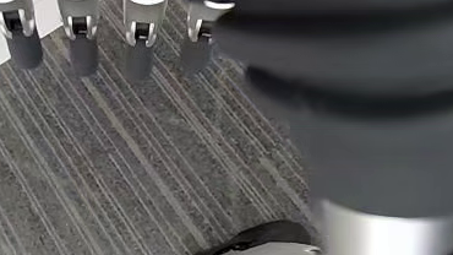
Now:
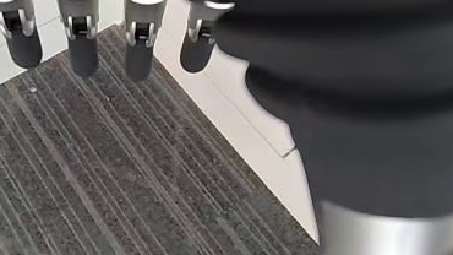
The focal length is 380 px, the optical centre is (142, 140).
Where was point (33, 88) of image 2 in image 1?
hidden
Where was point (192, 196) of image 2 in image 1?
[235, 138]
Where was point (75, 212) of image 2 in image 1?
[122, 155]
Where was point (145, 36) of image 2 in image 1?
on the gripper
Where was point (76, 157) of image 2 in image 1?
[121, 104]
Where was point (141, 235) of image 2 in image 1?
[184, 175]
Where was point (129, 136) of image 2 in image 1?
[170, 81]
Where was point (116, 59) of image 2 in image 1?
hidden
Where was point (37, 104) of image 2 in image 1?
hidden
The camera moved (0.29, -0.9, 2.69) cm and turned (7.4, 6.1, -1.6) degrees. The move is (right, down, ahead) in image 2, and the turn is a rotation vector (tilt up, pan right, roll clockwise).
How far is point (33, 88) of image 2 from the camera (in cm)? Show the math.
Same point in image 1: hidden, so can't triangulate
Estimated depth ≈ 70.8 cm
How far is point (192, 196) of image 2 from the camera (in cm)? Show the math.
Same point in image 1: (235, 138)
Lens distortion: small
With the camera's turn undone = (235, 138) rotated by (-7.4, -6.1, 1.6) degrees = (193, 189)
Shift in y = 189 − 196 = -7 px, too small to triangulate
Estimated depth ≈ 63.5 cm
